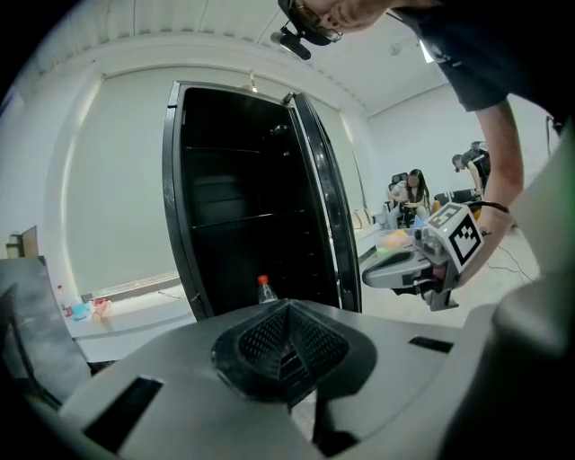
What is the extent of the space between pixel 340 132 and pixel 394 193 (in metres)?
1.395

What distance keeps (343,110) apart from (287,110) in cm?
281.7

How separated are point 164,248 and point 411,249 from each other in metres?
1.146

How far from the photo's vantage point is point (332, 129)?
1871mm

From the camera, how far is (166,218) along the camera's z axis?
18.1 cm

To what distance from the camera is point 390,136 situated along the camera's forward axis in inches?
78.44

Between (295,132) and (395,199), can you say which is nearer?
(295,132)

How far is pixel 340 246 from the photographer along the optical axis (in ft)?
1.178

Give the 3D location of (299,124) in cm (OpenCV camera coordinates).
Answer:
(4.0, -33.5, 36.3)

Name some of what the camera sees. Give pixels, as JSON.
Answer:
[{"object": "fridge", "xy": [234, 198]}]

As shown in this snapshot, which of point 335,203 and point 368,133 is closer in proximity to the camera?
point 335,203

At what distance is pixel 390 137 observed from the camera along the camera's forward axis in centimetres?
199.7

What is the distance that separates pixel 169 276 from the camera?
2.313 feet

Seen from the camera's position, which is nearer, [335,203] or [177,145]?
[177,145]

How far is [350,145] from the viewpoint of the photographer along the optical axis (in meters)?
2.096

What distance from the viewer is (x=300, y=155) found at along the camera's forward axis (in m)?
0.382

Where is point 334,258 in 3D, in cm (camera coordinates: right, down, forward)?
(13.9, 8.1, 37.8)

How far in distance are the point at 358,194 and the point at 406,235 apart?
1.091 metres
